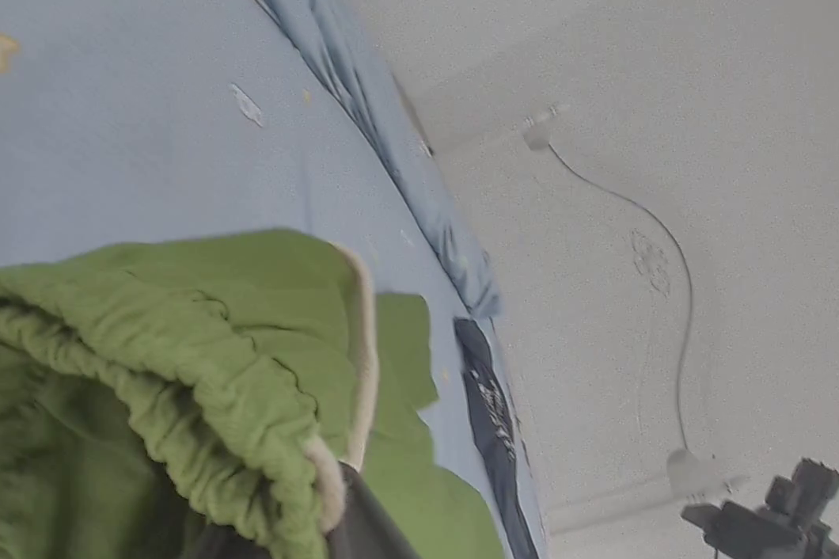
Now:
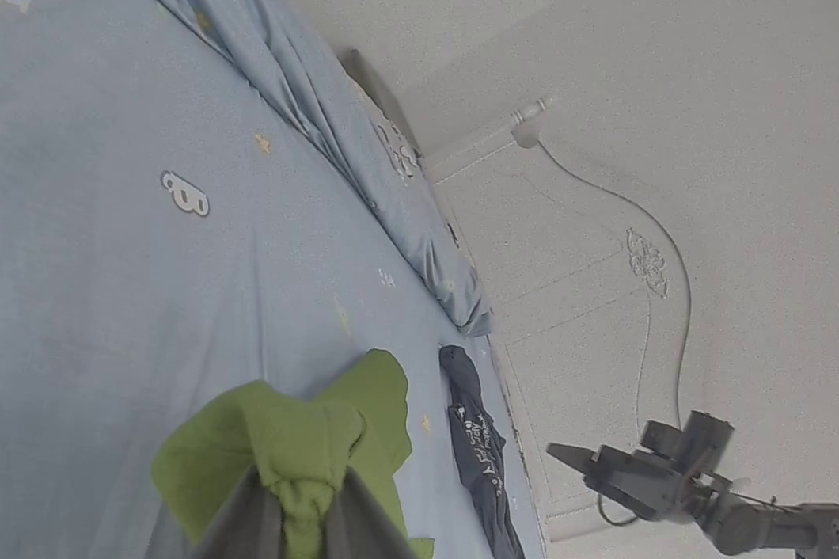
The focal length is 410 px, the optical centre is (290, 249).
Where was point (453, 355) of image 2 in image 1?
[466, 325]
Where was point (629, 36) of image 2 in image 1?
[640, 50]
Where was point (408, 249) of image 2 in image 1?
[426, 221]
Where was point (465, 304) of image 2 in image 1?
[477, 284]
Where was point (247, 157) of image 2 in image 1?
[292, 96]
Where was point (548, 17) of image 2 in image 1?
[562, 30]
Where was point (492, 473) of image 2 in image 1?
[506, 437]
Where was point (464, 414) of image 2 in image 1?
[478, 378]
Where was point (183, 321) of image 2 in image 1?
[246, 197]
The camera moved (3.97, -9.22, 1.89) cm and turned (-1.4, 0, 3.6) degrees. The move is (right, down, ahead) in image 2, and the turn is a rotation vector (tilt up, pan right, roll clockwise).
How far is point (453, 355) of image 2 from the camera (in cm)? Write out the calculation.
Match in image 1: (466, 325)
Lens distortion: too large to triangulate
Depth ≈ 70.2 cm
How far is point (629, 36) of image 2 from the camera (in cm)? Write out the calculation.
Match in image 1: (640, 50)
Lens distortion: too large to triangulate
Depth ≈ 122.0 cm
